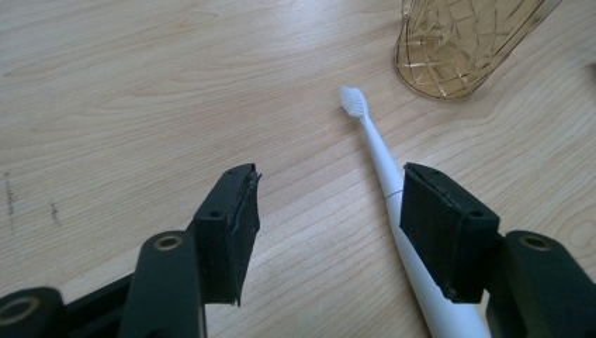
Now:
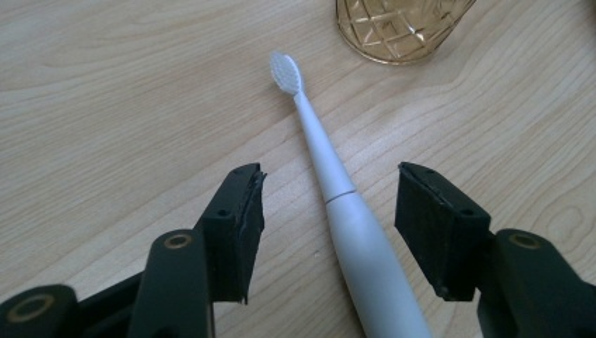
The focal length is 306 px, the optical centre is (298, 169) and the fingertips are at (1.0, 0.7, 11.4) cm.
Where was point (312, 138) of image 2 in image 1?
[376, 150]
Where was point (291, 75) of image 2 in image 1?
[357, 103]
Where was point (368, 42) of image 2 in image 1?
[421, 82]
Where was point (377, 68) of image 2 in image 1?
[427, 102]
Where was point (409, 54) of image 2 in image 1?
[453, 93]
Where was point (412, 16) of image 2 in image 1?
[459, 65]
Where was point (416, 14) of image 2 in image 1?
[463, 64]
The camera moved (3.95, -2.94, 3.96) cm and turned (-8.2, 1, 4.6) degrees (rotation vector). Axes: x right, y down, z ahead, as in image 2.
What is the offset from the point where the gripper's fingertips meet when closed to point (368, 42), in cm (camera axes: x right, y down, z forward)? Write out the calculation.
In image 1: (421, 82)
Lens distortion: small
Without the rotation = (421, 82) rotated by (8.2, -1, -4.6) degrees = (412, 23)
Parallax in x = 412 − 368 = 44 px
Pixels from centre = 412 − 298 = 114 px
Depth = (focal length × move right − pixels from centre × move ahead) ÷ parallax = (306 × 3.95 − 114 × 3.96) ÷ 44 = (1208.7 − 451.44) ÷ 44 = 757.26 ÷ 44 = 17.2 cm
Right of the camera = (x − centre x) × depth ÷ focal length = (368 − 298) × 17.2 ÷ 306 = 3.9 cm
Down from the camera = (y − centre y) × depth ÷ focal length = (42 − 169) × 17.2 ÷ 306 = -7.1 cm
Offset = (right, down, depth) − fingertips = (3.9, -7.1, 17.2) − (1.0, 0.7, 11.4) = (2.9, -7.8, 5.8) cm
Is that point where the fingertips would close? no
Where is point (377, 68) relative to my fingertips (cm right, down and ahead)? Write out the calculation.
In image 1: (427, 102)
Lens distortion: small
Without the rotation = (427, 102) rotated by (8.2, -1, -4.6) degrees = (419, 44)
Parallax in x = 419 − 377 = 42 px
Pixels from centre = 419 − 298 = 121 px
Depth = (focal length × move right − pixels from centre × move ahead) ÷ parallax = (306 × 3.95 − 121 × 3.96) ÷ 42 = (1208.7 − 479.16) ÷ 42 = 729.54 ÷ 42 = 17.4 cm
Right of the camera = (x − centre x) × depth ÷ focal length = (377 − 298) × 17.4 ÷ 306 = 4.5 cm
Down from the camera = (y − centre y) × depth ÷ focal length = (68 − 169) × 17.4 ÷ 306 = -5.7 cm
Offset = (right, down, depth) − fingertips = (4.5, -5.7, 17.4) − (1.0, 0.7, 11.4) = (3.5, -6.4, 6.0) cm
Is that point where the fingertips would close? no
